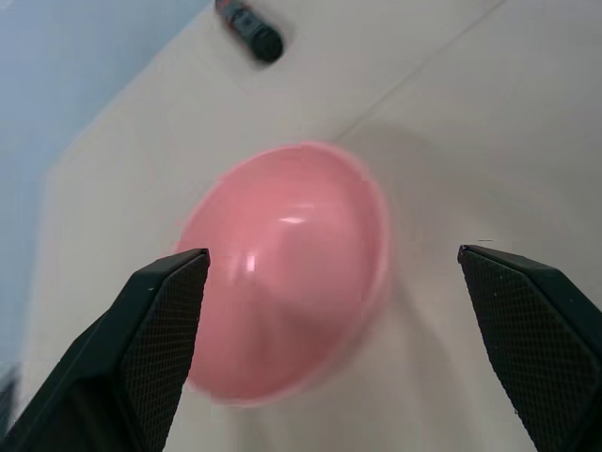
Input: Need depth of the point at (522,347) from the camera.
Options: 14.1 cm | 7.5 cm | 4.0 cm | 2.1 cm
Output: 7.5 cm
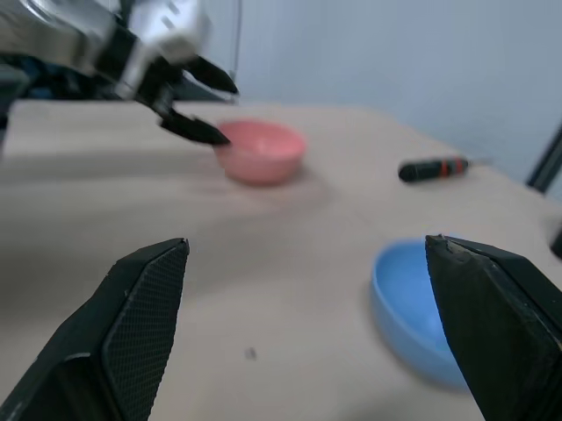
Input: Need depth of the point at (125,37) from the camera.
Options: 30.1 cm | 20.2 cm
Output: 30.1 cm
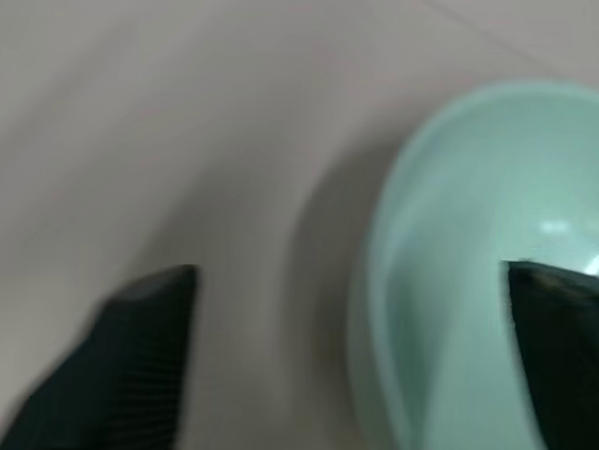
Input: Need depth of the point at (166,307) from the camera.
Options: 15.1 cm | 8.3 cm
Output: 8.3 cm
